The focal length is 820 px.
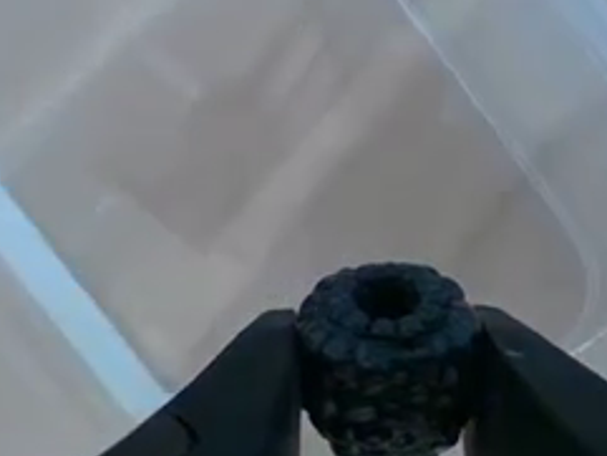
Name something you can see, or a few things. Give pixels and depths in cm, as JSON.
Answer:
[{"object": "dark berry", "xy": [384, 369], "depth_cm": 9.1}]

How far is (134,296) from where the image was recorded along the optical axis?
20.1cm

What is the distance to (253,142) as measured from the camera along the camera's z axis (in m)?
0.192

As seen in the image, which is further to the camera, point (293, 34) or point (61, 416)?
point (61, 416)

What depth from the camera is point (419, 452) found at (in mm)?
97

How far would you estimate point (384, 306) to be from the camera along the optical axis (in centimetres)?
10.2

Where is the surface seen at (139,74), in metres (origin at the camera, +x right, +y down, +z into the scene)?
(-0.039, -0.037, 0.193)

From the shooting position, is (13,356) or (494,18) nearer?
(494,18)

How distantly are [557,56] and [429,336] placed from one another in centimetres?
10.9

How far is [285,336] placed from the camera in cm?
9.6

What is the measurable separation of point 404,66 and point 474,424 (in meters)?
0.110

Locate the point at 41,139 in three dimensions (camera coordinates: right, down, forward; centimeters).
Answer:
(-6.4, -2.2, 19.8)

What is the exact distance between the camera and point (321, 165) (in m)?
0.191

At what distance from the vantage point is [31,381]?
0.682ft

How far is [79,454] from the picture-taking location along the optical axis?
20.9cm
